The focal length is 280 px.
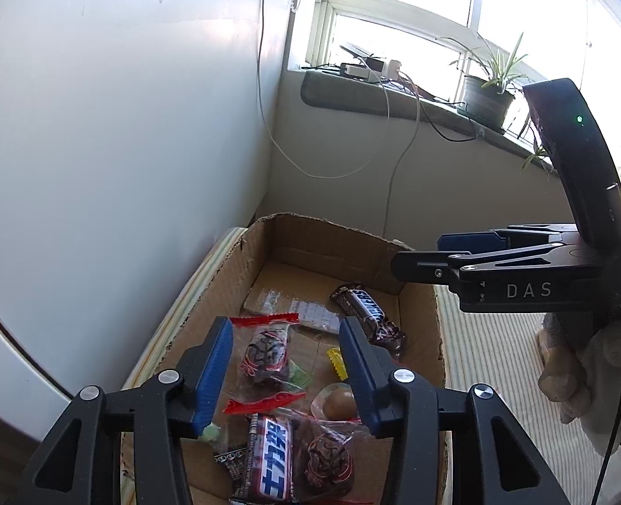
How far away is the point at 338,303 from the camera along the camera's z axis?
0.27m

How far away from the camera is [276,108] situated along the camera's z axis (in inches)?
21.42

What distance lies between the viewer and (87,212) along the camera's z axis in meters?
0.12

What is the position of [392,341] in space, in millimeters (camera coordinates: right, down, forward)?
(73, 77, 229)

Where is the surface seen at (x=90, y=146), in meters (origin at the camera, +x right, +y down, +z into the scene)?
(-0.121, -0.060, 0.111)

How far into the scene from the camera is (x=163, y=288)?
24.8 cm

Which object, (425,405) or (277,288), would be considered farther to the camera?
(277,288)

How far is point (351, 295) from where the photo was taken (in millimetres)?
256

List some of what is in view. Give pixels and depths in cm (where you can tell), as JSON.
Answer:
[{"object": "windowsill", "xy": [382, 100], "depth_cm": 51.5}, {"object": "open cardboard box", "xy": [319, 240], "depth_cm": 28.5}, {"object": "plant pot", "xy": [484, 98], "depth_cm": 49.7}, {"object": "red-ended clear nut packet", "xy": [267, 358]}]

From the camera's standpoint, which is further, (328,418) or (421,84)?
(421,84)

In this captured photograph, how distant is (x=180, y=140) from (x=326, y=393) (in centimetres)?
24.7

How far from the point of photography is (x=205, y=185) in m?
0.30

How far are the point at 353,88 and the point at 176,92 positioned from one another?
1.443 ft

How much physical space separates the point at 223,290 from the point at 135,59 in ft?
0.59

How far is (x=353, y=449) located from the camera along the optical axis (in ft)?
0.52

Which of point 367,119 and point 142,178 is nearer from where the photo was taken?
point 142,178

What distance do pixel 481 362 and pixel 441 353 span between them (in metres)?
0.13

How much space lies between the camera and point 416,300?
249 millimetres
